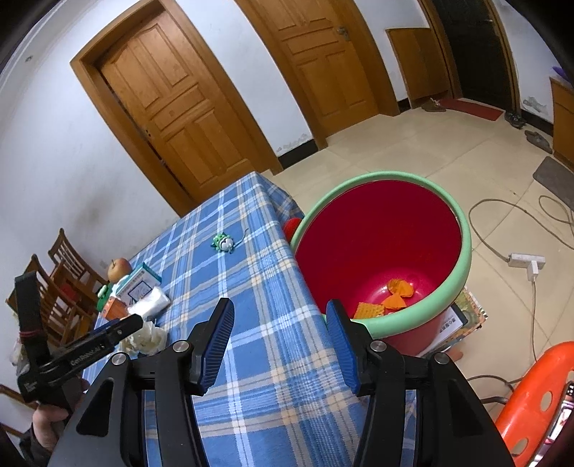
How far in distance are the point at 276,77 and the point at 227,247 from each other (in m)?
1.623

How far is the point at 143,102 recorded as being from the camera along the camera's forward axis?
1336 mm

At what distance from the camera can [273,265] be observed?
25.3 cm

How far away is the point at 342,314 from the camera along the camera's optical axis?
99 mm

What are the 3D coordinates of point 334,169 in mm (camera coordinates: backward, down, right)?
(-1453, -535, 367)

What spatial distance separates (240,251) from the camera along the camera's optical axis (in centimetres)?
30.4

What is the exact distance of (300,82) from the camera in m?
1.544

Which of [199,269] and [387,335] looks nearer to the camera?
[387,335]

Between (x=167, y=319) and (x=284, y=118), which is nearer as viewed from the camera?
(x=167, y=319)

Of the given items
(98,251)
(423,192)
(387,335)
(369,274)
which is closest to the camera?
(387,335)

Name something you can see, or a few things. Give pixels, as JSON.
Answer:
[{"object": "orange stool", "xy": [531, 395]}]

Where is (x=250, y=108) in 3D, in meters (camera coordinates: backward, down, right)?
(-1.430, -1.035, -0.236)

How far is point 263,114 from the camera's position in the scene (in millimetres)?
1484

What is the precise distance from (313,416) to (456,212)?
0.247m

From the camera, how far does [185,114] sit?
1517 millimetres

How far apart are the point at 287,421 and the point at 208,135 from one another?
6.561ft

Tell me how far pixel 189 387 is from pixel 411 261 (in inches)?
17.08

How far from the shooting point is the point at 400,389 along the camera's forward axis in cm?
5.3
